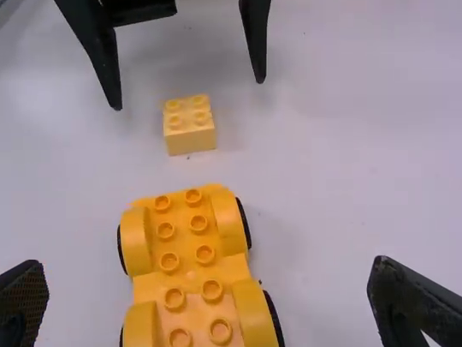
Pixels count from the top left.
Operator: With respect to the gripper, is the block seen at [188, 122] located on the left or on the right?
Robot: left
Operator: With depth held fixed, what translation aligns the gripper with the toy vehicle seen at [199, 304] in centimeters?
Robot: 0.2 left, 4.2 down
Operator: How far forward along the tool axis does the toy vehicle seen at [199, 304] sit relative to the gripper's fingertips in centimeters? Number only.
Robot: 2.6
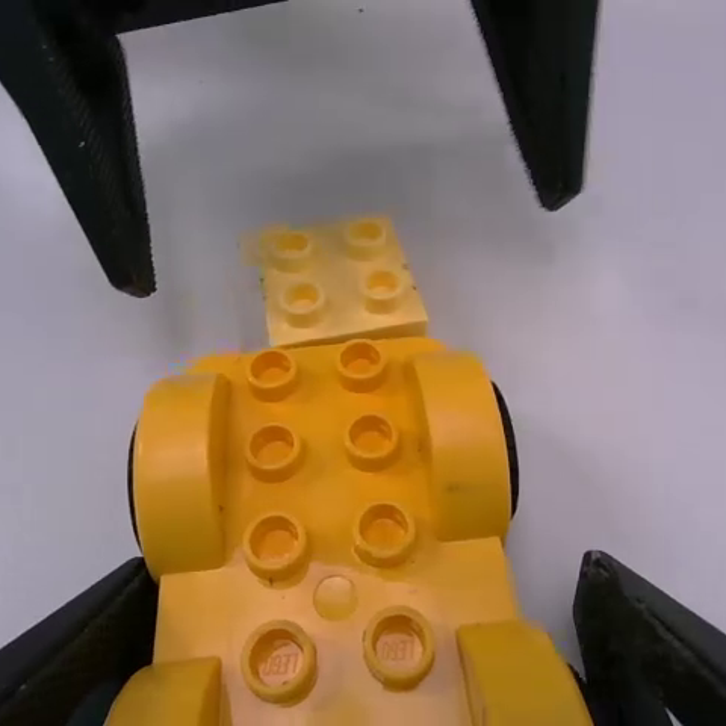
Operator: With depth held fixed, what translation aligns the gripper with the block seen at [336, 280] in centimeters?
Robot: 0.7 left, 3.5 up
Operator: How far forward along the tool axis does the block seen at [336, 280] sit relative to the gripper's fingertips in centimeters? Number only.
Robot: 5.1
